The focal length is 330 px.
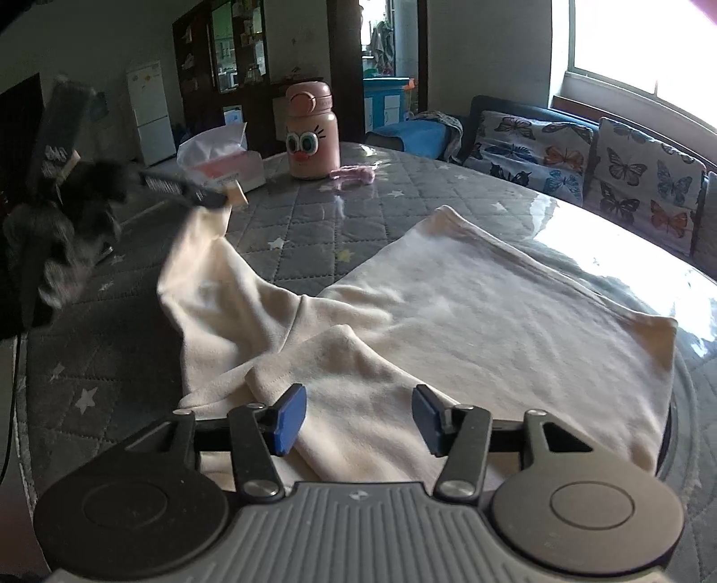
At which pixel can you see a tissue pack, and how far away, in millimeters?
(224,163), 421 millimeters

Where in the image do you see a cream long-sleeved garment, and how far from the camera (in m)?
(470, 296), 0.269 m

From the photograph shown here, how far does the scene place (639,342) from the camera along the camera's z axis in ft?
0.706

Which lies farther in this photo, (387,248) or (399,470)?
(387,248)

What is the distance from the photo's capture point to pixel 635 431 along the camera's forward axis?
15.9 cm

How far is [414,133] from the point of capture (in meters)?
1.312

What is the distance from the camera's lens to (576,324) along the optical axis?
23.8 centimetres

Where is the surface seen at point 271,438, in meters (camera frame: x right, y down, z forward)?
(-0.025, 0.036, 0.090)

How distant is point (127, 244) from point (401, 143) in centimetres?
119.5

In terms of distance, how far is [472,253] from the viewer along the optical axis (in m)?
0.312

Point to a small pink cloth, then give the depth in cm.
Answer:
(354, 174), 45.8 cm

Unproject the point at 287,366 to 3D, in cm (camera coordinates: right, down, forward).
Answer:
(-4.3, 3.3, 19.9)

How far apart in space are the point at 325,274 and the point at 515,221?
24.9 cm

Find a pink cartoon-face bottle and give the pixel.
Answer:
[311,134]

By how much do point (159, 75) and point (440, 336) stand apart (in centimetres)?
477.0

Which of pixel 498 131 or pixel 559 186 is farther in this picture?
pixel 498 131

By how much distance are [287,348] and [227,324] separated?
60mm

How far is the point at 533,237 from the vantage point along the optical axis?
0.347m

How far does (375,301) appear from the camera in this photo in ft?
0.864

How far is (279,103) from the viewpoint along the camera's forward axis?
252.4 centimetres

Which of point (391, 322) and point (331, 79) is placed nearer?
point (391, 322)
